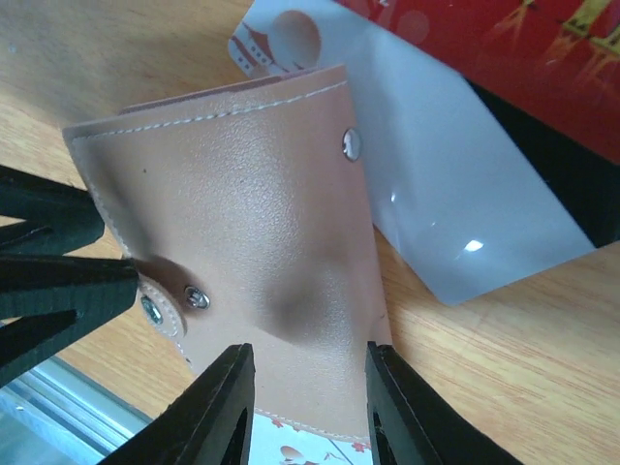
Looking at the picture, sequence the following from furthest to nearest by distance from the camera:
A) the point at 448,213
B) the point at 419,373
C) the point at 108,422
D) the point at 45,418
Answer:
1. the point at 45,418
2. the point at 108,422
3. the point at 419,373
4. the point at 448,213

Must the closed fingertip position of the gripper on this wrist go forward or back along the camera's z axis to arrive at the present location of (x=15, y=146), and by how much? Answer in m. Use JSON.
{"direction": "forward", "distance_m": 0.054}

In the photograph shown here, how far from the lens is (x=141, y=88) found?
0.107m

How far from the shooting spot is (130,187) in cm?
9.6

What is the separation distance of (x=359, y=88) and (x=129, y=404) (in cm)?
24.7

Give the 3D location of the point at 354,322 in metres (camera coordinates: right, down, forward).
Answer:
(0.011, 0.022, 0.091)

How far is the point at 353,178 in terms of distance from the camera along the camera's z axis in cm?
8.0

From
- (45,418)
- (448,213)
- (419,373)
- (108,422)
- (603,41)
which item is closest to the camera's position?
(603,41)

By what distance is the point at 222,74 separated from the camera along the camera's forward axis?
94mm

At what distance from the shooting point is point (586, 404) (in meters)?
0.096

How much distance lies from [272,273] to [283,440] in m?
0.113

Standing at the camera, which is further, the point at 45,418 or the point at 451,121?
the point at 45,418

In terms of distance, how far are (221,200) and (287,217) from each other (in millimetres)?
16

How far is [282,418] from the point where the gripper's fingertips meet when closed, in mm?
42

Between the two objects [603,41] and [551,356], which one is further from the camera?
[551,356]

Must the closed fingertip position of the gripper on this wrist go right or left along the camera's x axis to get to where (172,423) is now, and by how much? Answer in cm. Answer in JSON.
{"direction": "left", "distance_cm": 2.1}

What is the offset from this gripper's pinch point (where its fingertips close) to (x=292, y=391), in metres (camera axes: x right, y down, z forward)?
(-0.005, 0.014, 0.018)

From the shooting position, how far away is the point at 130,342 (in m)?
0.191

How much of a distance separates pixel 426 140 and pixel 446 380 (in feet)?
0.239

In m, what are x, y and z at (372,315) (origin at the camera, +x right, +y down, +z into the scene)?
(0.016, 0.021, 0.094)

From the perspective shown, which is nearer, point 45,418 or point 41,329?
point 41,329

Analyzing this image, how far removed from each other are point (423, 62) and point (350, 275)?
1.83 inches

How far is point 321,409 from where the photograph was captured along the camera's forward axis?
112 mm

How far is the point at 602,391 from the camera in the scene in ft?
0.302

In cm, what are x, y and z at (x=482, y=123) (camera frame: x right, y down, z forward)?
(3.4, -2.1, 7.4)

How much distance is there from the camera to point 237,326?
106mm

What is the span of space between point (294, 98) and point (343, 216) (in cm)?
2.6
